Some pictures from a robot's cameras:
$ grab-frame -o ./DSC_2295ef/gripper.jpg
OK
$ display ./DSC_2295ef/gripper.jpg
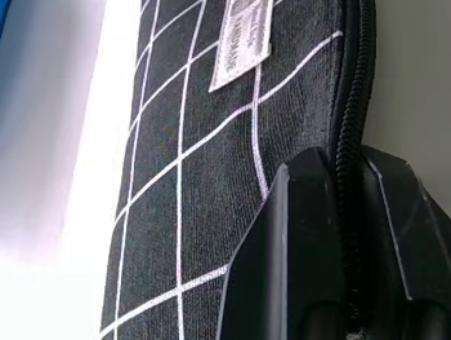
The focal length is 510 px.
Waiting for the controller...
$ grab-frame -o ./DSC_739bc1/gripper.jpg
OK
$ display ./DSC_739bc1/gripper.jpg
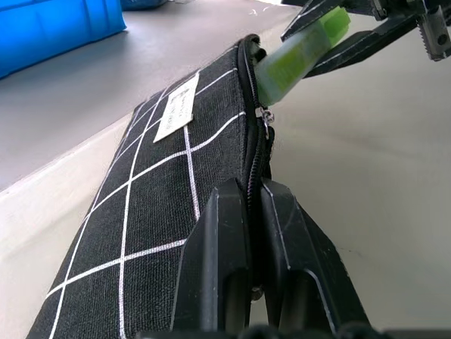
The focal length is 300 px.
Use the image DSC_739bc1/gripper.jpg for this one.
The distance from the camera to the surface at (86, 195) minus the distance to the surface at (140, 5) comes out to -0.38 m.
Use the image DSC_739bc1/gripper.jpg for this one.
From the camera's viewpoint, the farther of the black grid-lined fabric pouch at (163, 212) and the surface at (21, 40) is the surface at (21, 40).
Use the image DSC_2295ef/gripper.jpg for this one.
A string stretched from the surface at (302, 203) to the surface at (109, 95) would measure 0.25 m.
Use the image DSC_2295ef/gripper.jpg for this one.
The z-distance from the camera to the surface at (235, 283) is 0.07 m.
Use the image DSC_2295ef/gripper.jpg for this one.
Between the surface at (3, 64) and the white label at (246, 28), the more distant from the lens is the surface at (3, 64).
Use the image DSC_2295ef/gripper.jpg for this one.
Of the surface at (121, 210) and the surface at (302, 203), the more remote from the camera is the surface at (121, 210).
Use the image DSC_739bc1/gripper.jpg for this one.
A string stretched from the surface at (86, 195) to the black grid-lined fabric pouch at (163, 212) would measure 0.12 m.
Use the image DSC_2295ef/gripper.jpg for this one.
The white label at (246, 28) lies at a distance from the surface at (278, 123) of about 0.05 m.
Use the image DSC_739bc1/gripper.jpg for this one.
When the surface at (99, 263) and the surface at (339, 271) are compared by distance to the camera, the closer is the surface at (339, 271).
